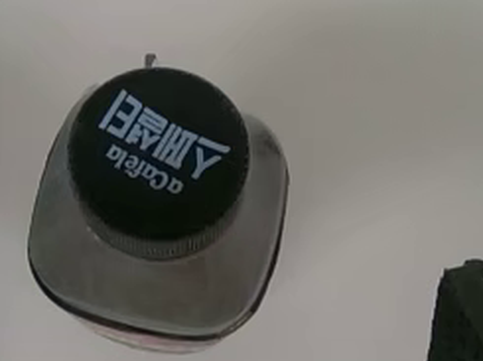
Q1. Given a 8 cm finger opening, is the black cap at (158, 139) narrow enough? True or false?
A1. true

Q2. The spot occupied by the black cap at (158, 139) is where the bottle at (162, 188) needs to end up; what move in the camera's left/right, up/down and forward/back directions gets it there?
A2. left 0.1 cm / up 1.0 cm / forward 0.2 cm

